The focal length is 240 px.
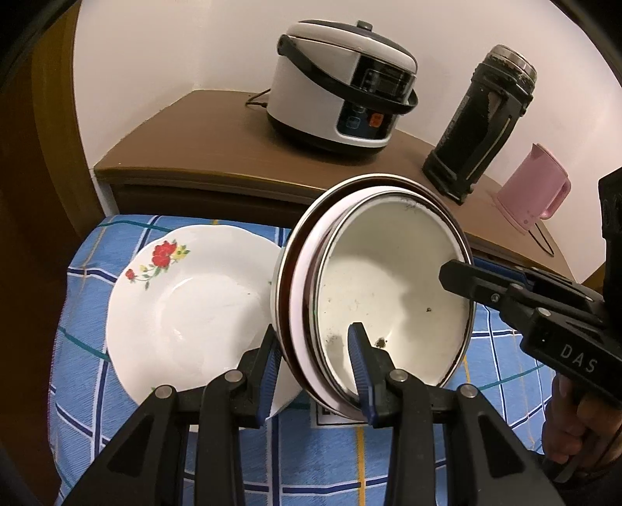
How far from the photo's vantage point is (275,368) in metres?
0.099

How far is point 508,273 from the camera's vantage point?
1.350ft

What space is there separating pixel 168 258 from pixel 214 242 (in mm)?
44

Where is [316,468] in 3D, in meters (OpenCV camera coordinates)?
(0.004, 0.162, 0.140)

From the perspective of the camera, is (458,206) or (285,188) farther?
(458,206)

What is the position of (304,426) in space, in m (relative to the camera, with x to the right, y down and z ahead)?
(-0.005, 0.128, 0.161)

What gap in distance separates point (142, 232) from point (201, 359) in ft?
0.527

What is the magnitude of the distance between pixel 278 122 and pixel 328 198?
0.246 meters

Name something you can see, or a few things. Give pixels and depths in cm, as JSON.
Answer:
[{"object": "plate", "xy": [186, 307], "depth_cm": 18.7}]

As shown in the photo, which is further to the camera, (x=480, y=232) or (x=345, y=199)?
(x=480, y=232)

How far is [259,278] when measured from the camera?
0.696 feet

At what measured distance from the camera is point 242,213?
11.63 inches

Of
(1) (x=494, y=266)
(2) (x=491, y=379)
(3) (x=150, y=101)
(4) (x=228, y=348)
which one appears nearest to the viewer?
(4) (x=228, y=348)

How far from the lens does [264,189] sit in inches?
10.60

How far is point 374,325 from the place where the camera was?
15.2 centimetres

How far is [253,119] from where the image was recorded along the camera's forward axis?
323 mm

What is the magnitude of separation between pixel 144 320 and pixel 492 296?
0.249 meters

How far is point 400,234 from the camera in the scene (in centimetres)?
14.1
